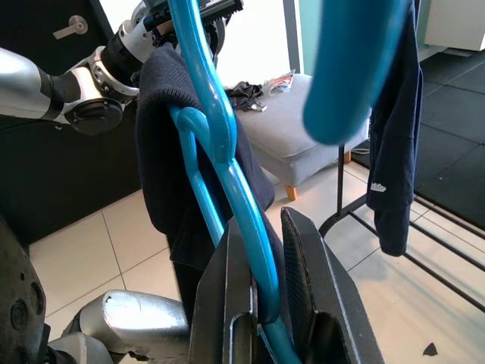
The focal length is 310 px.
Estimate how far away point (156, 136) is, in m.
0.12
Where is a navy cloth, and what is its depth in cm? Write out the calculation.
Location: (395, 117)
Endpoints: (371, 125), (417, 129)
Apparent size = sqrt((417 - 371)**2 + (129 - 125)**2) = 46 px
True size ~ 9.3 cm
Depth = focal length * true size / apparent size = 310 * 9.3 / 46 = 62.7 cm
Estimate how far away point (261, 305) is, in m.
0.07
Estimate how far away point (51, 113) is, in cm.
34.2
